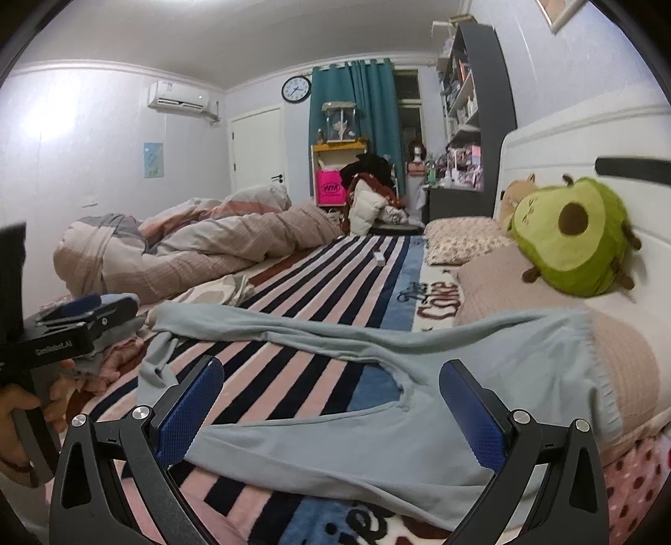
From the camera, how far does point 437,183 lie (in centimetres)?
159.0

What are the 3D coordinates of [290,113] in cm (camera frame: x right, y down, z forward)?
(-51.5, -226.1, 283.4)

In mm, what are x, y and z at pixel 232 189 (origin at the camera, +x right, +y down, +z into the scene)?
(-1454, -1431, 3483)

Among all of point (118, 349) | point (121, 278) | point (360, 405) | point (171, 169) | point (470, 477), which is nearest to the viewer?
point (470, 477)

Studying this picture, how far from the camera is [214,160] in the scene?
3038mm

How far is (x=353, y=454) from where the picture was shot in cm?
24.7

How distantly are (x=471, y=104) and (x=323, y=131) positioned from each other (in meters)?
1.905

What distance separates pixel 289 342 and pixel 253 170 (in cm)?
345.5

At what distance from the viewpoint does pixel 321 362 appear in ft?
1.410

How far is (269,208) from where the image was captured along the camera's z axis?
107.3 centimetres

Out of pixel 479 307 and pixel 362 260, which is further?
pixel 362 260

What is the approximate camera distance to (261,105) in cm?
287.7

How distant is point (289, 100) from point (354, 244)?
2772mm

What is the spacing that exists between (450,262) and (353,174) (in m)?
1.631

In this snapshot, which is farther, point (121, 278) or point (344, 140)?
point (344, 140)

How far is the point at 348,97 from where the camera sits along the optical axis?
2.485 m

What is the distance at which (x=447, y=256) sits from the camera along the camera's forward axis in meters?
0.835

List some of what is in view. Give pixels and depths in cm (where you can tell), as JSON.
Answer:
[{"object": "beige ribbed pillow", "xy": [495, 285], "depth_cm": 47.9}, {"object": "rumpled beige-and-pink striped duvet", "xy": [201, 252], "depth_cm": 83.8}, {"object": "green avocado plush toy", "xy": [575, 235]}, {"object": "white headboard", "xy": [545, 138]}]
